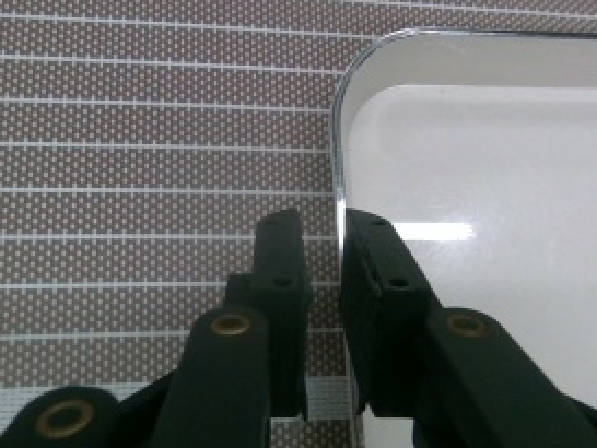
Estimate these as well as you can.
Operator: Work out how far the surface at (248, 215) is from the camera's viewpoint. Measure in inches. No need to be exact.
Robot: 5 inches
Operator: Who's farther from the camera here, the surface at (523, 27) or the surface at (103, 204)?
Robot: the surface at (523, 27)
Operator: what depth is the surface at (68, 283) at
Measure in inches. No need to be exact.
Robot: 5 inches
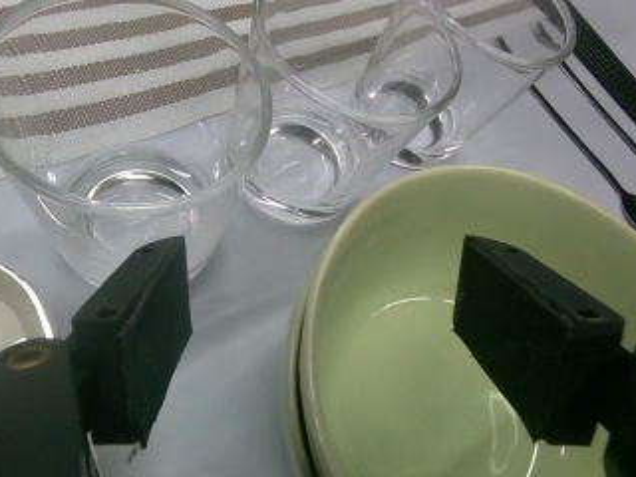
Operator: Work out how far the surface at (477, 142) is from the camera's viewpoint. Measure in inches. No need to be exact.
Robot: 11 inches
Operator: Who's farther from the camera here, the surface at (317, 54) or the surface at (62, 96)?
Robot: the surface at (317, 54)
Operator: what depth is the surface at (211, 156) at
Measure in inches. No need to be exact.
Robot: 8 inches
